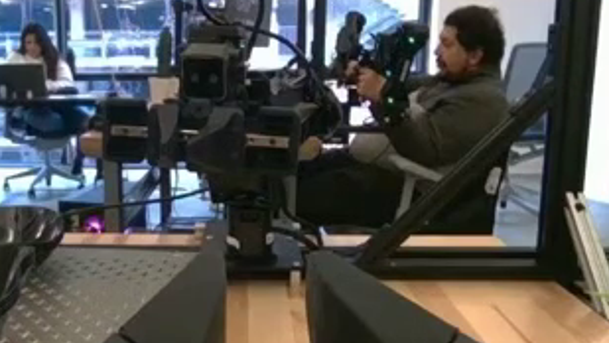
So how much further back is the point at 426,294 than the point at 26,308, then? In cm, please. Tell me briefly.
Something like 41.1 cm.

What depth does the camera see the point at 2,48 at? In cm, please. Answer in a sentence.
The point at 2,48 sits about 404.0 cm away.

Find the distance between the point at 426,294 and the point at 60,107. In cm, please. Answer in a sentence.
It's about 409.8 cm.

